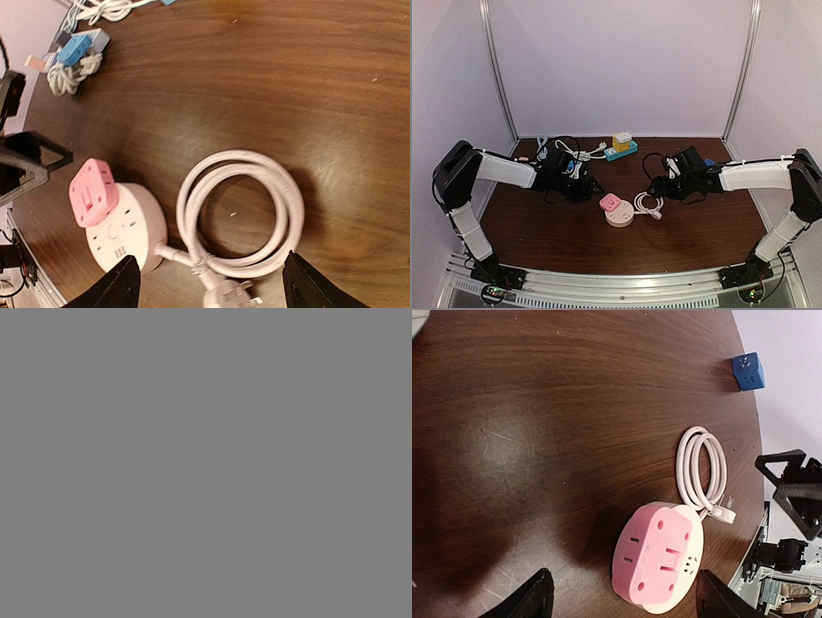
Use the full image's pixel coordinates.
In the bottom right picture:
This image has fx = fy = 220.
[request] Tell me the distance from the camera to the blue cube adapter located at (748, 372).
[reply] Around 361 mm.
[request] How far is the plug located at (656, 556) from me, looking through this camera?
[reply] Around 125 mm.
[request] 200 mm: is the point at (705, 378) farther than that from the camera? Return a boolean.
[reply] True
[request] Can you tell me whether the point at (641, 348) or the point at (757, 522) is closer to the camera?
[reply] The point at (641, 348).
